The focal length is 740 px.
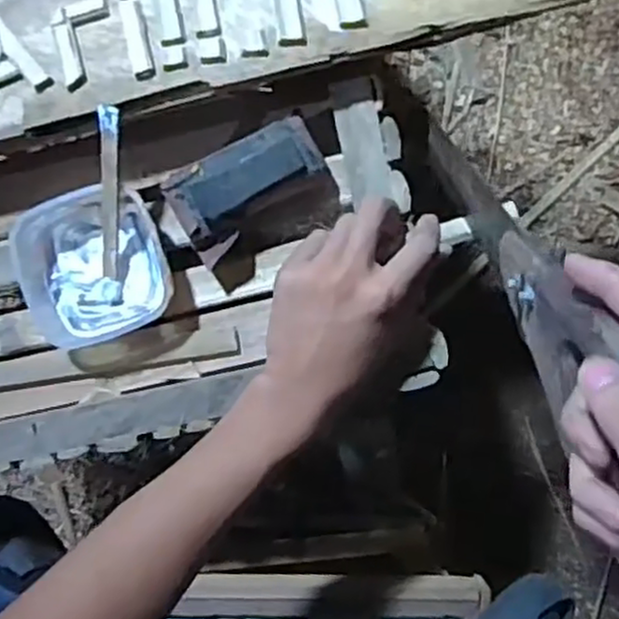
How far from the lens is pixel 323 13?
443 millimetres

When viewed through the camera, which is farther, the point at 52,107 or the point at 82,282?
the point at 82,282

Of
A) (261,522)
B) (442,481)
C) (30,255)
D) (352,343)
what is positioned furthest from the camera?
(442,481)

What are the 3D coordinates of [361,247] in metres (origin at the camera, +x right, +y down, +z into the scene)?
(0.030, -0.035, 0.429)

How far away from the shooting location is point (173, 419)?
489 millimetres

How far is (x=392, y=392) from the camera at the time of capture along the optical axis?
2.939 feet

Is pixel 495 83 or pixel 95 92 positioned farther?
pixel 495 83

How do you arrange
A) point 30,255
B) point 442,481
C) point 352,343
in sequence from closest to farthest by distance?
point 352,343
point 30,255
point 442,481

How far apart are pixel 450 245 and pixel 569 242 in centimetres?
46.0

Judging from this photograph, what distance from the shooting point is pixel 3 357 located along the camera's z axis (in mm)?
517

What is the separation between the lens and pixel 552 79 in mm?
880

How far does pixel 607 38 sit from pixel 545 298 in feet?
2.181

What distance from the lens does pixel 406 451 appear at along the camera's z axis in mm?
908

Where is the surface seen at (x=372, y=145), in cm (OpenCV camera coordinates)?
(3.9, -10.3, 47.8)

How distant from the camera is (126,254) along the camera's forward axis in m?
0.506

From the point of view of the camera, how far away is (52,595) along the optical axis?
0.351 metres

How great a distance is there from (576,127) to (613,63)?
8.6 cm

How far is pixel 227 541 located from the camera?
79.2 centimetres

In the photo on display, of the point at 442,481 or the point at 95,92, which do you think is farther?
the point at 442,481

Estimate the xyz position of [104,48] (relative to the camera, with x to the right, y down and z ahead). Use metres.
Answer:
(-0.123, -0.156, 0.456)

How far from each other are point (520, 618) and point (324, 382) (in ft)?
1.168

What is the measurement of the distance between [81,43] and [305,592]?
1.588 ft

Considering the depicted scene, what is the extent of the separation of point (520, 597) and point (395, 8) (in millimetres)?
501
